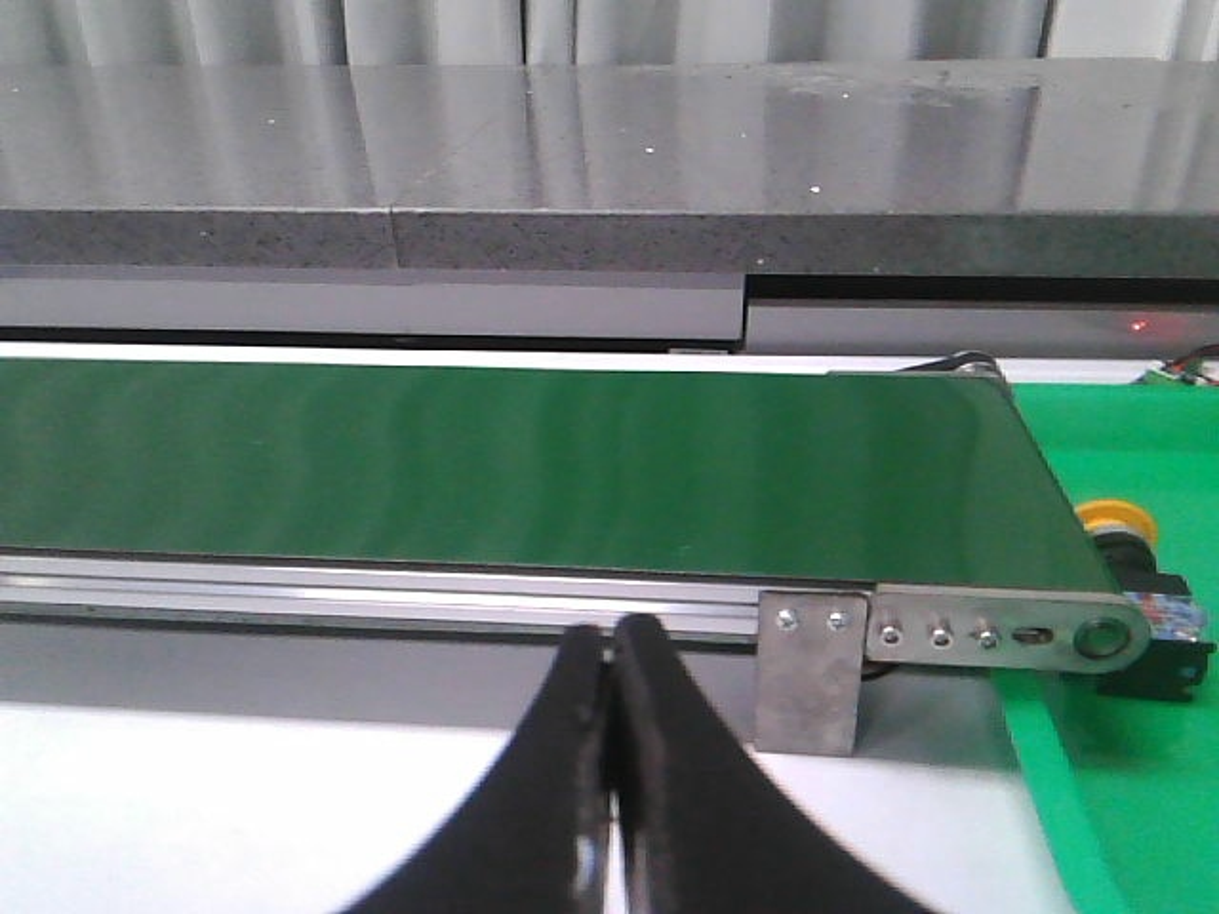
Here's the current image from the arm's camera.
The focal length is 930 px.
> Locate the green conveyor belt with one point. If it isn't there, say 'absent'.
column 515, row 469
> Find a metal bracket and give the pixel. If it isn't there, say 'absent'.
column 812, row 667
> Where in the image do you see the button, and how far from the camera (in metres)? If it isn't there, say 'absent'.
column 1128, row 539, 0.364 m
